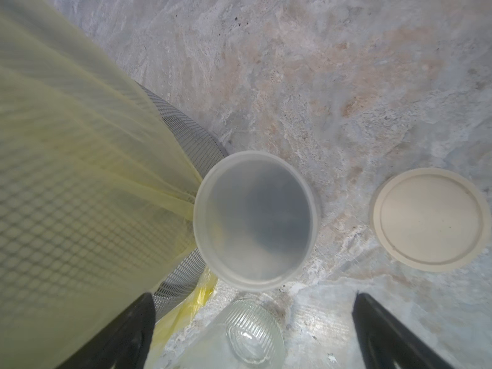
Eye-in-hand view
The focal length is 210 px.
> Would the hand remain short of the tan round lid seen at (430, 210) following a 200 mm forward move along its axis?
nope
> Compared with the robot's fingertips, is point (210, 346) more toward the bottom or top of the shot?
bottom
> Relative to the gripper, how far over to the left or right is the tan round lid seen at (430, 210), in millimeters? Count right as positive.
144
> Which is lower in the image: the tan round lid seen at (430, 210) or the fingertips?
the fingertips
